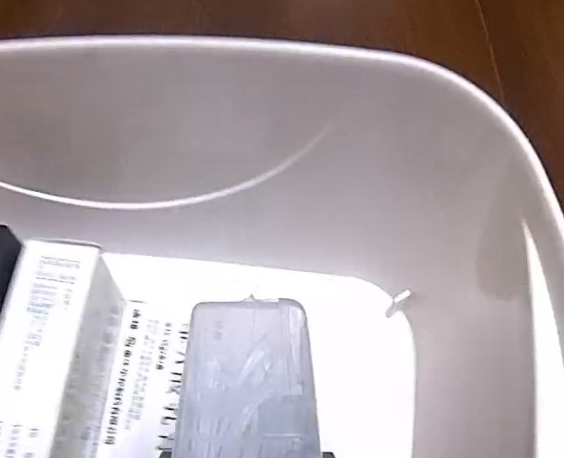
Depth estimate for pixel (368, 211), please. Measure in mm. Format: JSON
=> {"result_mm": 225}
Does pixel (150, 221) or pixel (138, 380) sit farther from the camera? Format: JSON
=> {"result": "pixel (150, 221)"}
Along the viewing direction, how far away is pixel (300, 117) in mm? Format: JSON
=> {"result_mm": 199}
From pixel (138, 380), how far is pixel (150, 221) in mm? Format: JSON
=> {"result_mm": 66}
What's the camera depth reading for pixel (450, 212) in mm? Format: JSON
=> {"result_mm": 199}
